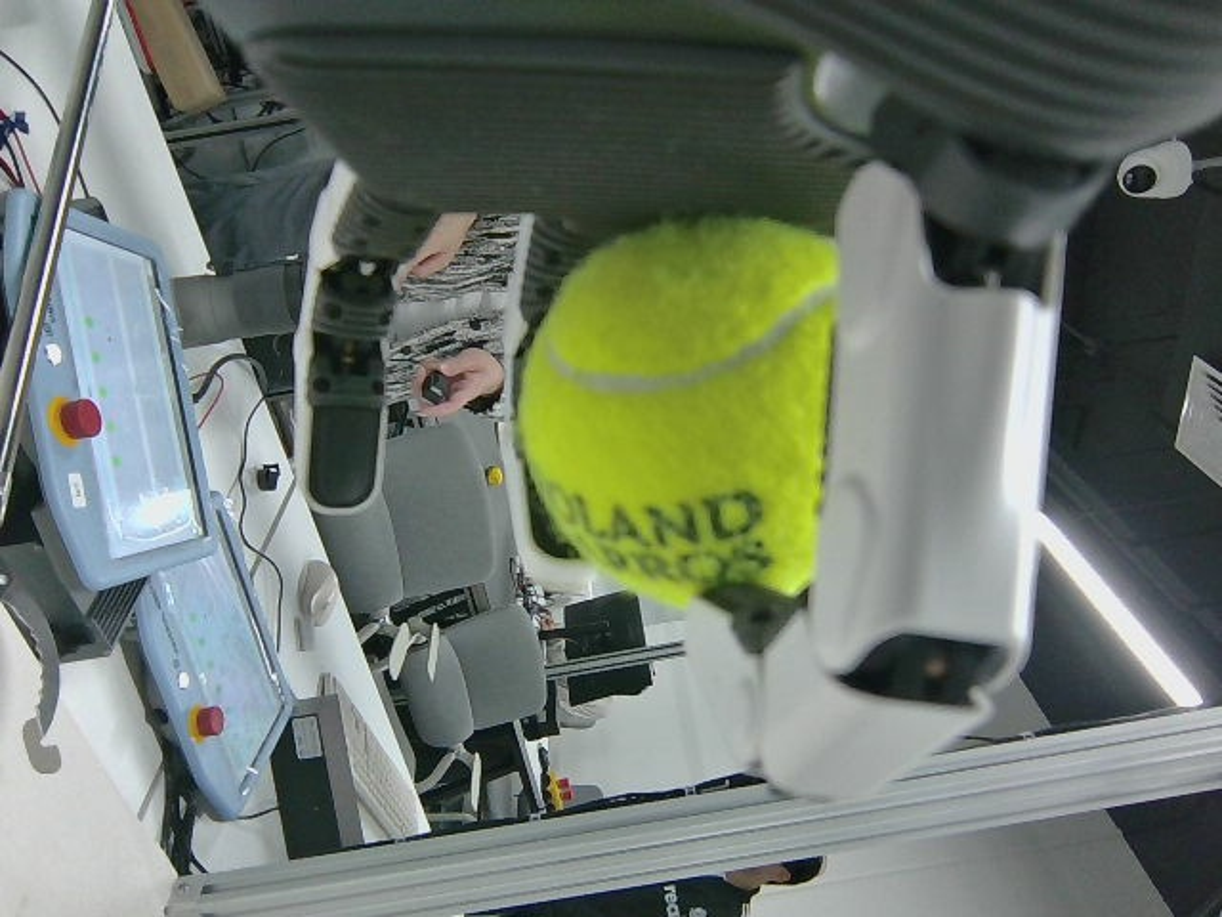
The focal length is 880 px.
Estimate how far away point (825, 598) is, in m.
0.083
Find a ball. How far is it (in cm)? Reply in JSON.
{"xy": [676, 419], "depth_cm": 11.0}
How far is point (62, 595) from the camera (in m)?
0.652
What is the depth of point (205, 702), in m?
0.881
